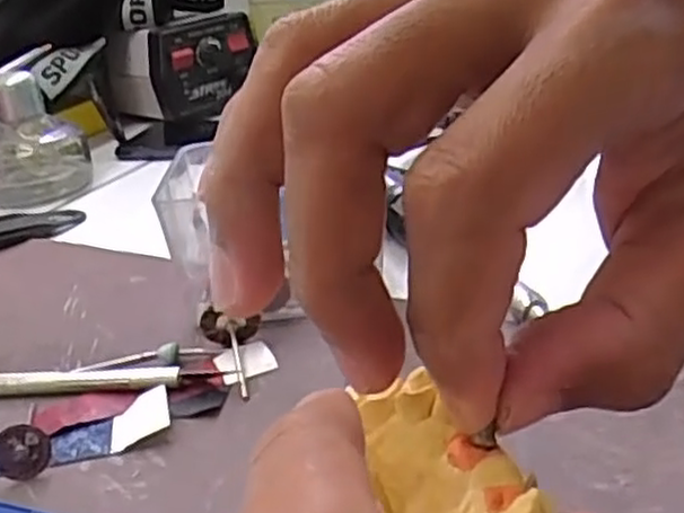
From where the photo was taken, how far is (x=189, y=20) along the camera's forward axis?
669mm

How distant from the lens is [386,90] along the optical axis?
0.414 ft

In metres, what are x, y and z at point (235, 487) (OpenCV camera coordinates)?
(-0.033, 0.072, 0.254)

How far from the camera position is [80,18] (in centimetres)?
62.7

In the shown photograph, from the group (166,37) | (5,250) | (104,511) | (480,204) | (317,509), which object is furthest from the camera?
(166,37)

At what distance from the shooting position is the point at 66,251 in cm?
44.4

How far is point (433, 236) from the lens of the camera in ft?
0.393

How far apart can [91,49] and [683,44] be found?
0.582 metres

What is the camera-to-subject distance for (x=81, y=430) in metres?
0.288

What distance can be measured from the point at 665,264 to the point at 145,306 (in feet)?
0.898

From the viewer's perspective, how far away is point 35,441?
0.267 m

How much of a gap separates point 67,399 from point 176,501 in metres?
0.074

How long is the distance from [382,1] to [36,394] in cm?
23.1

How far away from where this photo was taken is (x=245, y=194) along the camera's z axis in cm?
14.0

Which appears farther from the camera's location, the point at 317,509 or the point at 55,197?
the point at 55,197

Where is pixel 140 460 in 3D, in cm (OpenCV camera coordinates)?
(-6.8, 6.8, 27.2)

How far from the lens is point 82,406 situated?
0.298 m

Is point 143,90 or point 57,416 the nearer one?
point 57,416

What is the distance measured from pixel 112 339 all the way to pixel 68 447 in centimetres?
7.5

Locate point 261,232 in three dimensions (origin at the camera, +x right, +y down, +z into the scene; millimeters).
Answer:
(-14, -4, 140)

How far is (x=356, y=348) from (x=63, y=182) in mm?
465

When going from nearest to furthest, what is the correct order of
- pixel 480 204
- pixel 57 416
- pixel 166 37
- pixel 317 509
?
pixel 317 509
pixel 480 204
pixel 57 416
pixel 166 37

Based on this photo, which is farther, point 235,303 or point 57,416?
point 57,416
